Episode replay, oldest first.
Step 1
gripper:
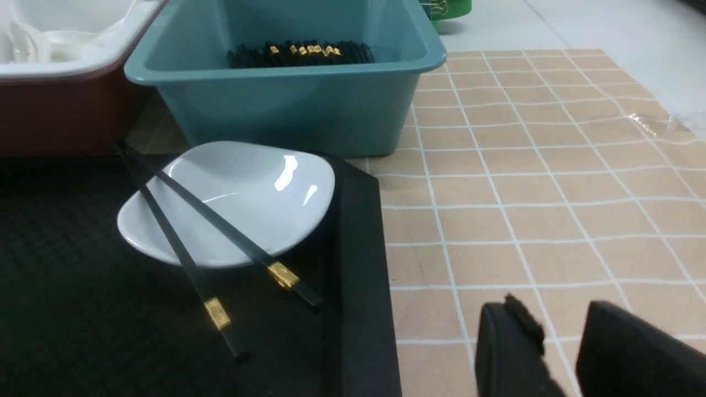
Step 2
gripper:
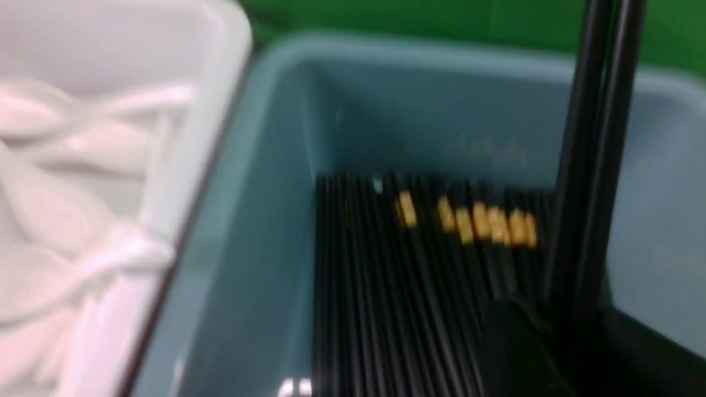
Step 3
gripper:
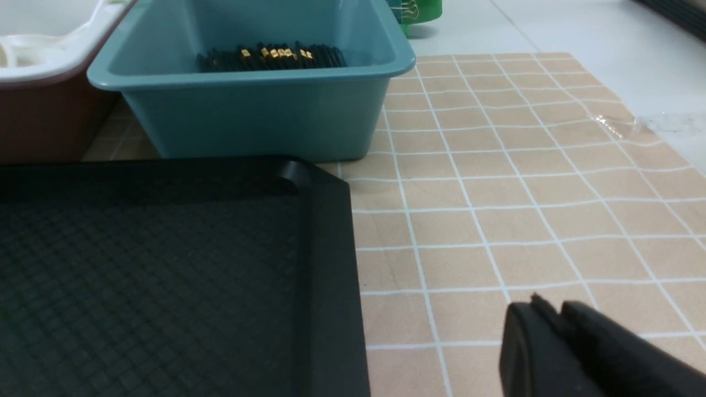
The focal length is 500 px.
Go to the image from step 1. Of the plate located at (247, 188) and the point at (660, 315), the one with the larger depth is the plate located at (247, 188).
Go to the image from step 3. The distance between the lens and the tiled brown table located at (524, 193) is 15.2 inches.
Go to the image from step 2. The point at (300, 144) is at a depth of 10.5 inches.
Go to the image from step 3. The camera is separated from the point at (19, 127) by 14.3 inches.
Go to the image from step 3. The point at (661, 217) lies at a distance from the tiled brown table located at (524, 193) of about 3.8 inches.
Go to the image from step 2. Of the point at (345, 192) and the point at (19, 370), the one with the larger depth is the point at (345, 192).
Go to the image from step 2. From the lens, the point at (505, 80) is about 9.8 inches away.
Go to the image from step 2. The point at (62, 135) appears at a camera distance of 11.7 inches.
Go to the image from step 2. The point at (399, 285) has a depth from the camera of 10.5 inches.
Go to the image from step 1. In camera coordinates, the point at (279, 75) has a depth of 13.1 inches.
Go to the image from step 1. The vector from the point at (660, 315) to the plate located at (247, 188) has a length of 10.9 inches.
